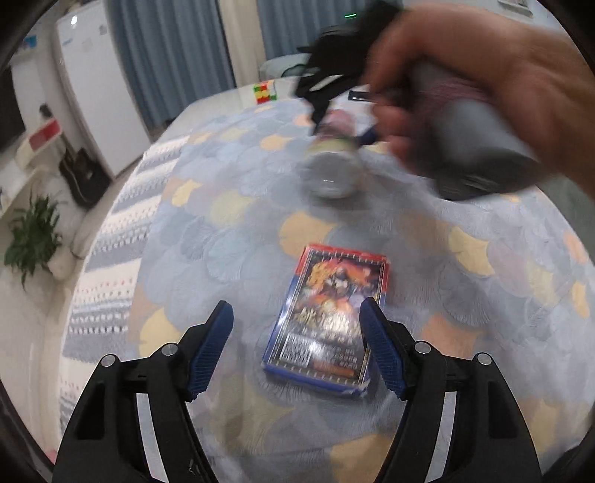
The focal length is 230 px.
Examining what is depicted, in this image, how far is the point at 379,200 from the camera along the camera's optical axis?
0.208m

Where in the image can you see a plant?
(33, 237)

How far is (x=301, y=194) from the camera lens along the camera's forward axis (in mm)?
228

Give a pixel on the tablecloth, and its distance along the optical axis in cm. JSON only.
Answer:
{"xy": [222, 230], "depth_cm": 21.0}

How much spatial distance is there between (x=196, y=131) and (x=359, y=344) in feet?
1.734

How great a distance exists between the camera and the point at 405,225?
0.183 meters

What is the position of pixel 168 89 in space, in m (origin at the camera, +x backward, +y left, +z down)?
(-1.441, 1.147, -1.390)

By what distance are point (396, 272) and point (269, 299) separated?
94 millimetres

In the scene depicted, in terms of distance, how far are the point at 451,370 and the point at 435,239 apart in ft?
0.435

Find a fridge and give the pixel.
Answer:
[97,86]

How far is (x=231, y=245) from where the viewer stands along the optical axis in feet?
0.645

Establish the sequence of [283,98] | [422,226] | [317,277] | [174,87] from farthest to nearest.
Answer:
[174,87]
[283,98]
[422,226]
[317,277]

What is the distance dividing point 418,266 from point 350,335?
0.267 ft

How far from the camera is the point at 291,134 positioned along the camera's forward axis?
33.2 centimetres

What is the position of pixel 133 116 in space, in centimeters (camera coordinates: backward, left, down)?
(-124.8, 130.2, -103.1)

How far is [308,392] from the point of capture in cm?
11.3

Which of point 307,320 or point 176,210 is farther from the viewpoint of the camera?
point 176,210

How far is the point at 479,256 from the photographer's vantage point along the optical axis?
14.9 centimetres

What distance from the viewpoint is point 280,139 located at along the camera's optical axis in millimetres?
323

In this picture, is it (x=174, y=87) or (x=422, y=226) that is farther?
(x=174, y=87)

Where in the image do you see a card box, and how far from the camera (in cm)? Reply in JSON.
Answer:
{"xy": [327, 316], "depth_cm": 12.5}
